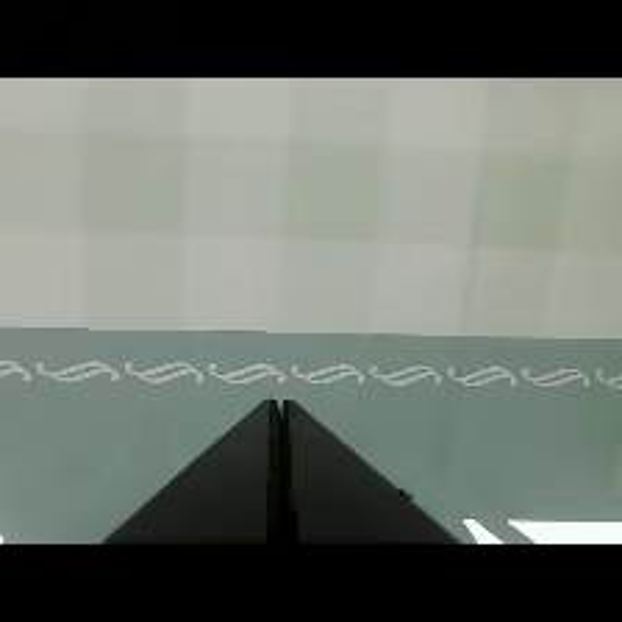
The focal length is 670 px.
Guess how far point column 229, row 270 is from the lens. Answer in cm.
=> About 27.5 cm
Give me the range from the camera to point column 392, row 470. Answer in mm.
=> About 309 mm
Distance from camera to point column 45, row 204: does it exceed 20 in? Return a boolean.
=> False
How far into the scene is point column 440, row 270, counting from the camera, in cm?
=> About 28.5 cm
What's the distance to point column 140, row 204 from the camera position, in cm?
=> About 26.4 cm
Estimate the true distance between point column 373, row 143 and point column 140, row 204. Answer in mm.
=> About 96 mm
